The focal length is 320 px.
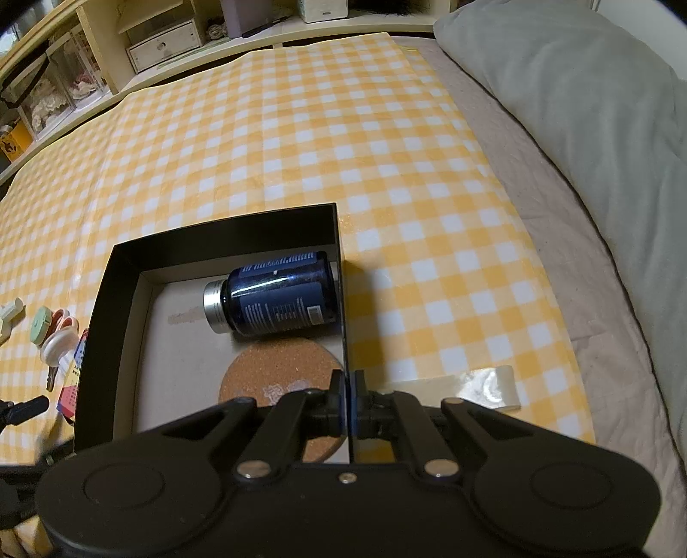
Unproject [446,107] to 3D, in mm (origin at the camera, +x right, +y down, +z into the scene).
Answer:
(124, -247, 348)

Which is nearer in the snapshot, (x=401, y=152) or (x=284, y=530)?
(x=284, y=530)

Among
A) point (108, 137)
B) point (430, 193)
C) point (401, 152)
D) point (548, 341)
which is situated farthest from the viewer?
point (108, 137)

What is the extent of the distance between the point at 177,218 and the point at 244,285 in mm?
172

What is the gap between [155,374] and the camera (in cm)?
23.0

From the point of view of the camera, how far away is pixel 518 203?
0.940 feet

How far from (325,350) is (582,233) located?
0.288m

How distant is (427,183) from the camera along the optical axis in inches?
11.61

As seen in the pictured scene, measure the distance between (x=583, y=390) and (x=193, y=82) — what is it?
2.257 ft

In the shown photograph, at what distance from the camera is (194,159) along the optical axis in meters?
0.337

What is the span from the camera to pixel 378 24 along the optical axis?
0.438 m

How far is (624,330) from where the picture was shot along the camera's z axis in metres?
0.219

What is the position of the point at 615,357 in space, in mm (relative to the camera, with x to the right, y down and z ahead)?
(235, 54, 209)

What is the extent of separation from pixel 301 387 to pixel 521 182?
0.304m

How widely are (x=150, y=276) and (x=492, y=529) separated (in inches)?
11.99

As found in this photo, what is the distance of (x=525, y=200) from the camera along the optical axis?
0.288m

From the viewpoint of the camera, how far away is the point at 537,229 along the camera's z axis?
272mm

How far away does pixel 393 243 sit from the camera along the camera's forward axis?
0.881ft

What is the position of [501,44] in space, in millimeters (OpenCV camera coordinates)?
(210, -354, 303)

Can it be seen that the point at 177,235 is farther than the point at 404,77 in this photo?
No

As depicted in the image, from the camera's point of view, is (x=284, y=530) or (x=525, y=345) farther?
(x=525, y=345)

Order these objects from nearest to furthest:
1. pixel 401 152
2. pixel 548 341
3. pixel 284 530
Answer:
pixel 284 530, pixel 548 341, pixel 401 152

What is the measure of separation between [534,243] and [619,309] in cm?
11.3
